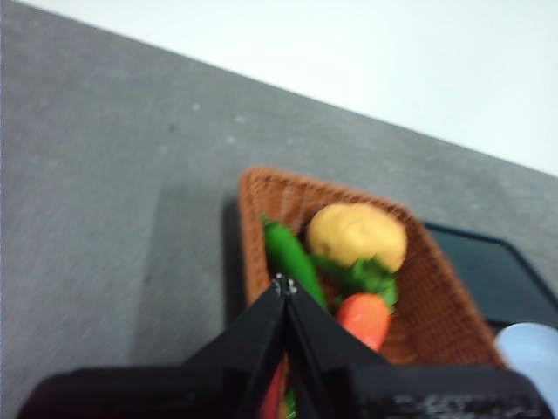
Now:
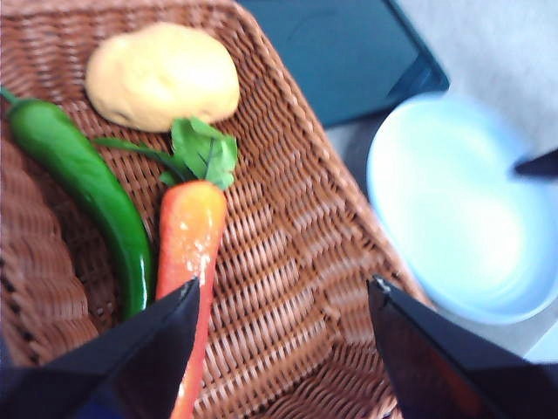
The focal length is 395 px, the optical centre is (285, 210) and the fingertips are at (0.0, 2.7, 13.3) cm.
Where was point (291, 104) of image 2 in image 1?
[442, 275]
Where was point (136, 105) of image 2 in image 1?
[339, 242]
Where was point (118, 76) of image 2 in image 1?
[334, 221]
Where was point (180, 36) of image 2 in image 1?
[374, 213]
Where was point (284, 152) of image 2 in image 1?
[431, 311]
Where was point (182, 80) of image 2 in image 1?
[374, 233]
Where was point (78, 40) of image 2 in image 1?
[309, 203]
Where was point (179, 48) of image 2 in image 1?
[374, 216]
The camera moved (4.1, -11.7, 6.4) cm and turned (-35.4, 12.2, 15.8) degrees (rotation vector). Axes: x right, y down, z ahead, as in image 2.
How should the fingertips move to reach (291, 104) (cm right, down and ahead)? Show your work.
Match in image 1: (442, 275)
Lens distortion: small
Without the rotation = (442, 275) rotated by (35.4, -12.2, -15.8) degrees = (339, -16)
Shift in y = -16 − 104 = -120 px
Pixels from centre = -16 − 210 = -226 px
Depth = (focal length × move down − pixels from centre × move ahead) ÷ shift = (395 × (-11.7) − (-226) × 6.4) ÷ (-120) = (-4621.5 − (-1446.4)) ÷ (-120) = -3175.1 ÷ (-120) = 26.5 cm
Right of the camera = (x − centre x) × depth ÷ focal length = (291 − 285) × 26.5 ÷ 395 = 0.4 cm
Down from the camera = (y − centre y) × depth ÷ focal length = (104 − 210) × 26.5 ÷ 395 = -7.1 cm
Offset = (right, down, depth) − fingertips = (0.4, -7.1, 26.5) − (0.0, 2.7, 13.3) = (0.4, -9.8, 13.2) cm
Between the fingers? no
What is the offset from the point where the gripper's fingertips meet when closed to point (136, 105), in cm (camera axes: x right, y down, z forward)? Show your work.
Match in image 1: (339, 242)
Lens distortion: small
Without the rotation = (339, 242) rotated by (35.4, -12.2, -15.8) degrees = (224, -29)
Shift in y = -29 − 105 = -134 px
Pixels from centre = -29 − 210 = -239 px
Depth = (focal length × move down − pixels from centre × move ahead) ÷ shift = (395 × (-11.7) − (-239) × 6.4) ÷ (-134) = (-4621.5 − (-1529.6)) ÷ (-134) = -3091.9 ÷ (-134) = 23.1 cm
Right of the camera = (x − centre x) × depth ÷ focal length = (136 − 285) × 23.1 ÷ 395 = -8.7 cm
Down from the camera = (y − centre y) × depth ÷ focal length = (105 − 210) × 23.1 ÷ 395 = -6.1 cm
Offset = (right, down, depth) − fingertips = (-8.7, -6.1, 23.1) − (0.0, 2.7, 13.3) = (-8.7, -8.8, 9.8) cm
Between the fingers? no
